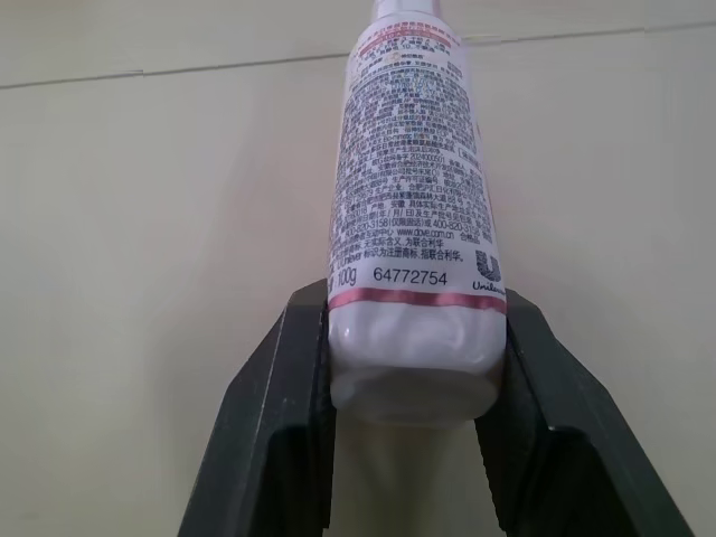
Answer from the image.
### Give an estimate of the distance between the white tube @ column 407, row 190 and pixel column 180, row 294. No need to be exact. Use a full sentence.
The straight-line distance between the white tube @ column 407, row 190 and pixel column 180, row 294 is 69 mm.

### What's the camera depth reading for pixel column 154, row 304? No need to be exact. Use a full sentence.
In camera coordinates, pixel column 154, row 304 has a depth of 111 mm.

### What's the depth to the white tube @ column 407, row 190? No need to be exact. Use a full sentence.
The depth of the white tube @ column 407, row 190 is 73 mm.

